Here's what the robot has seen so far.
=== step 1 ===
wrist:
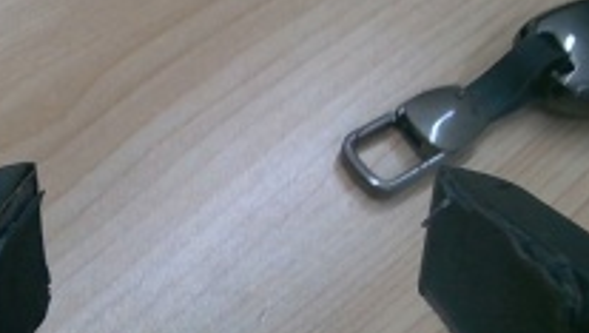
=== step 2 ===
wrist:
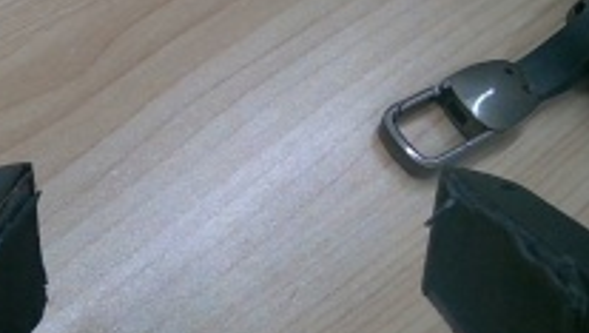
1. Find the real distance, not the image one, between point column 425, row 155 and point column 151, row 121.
~72 millimeters.
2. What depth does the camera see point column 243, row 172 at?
~156 millimeters.
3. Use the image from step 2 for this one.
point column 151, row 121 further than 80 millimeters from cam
Yes.
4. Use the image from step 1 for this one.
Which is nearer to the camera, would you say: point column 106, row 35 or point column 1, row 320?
Point column 1, row 320.
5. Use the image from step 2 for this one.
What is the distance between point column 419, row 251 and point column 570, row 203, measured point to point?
~45 millimeters.
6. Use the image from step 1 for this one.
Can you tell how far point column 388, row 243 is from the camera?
~169 millimeters.
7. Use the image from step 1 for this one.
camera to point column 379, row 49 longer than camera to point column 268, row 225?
Yes.
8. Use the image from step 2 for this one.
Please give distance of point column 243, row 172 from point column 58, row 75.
~56 millimeters.
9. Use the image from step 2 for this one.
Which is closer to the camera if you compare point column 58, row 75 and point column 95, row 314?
Point column 95, row 314.
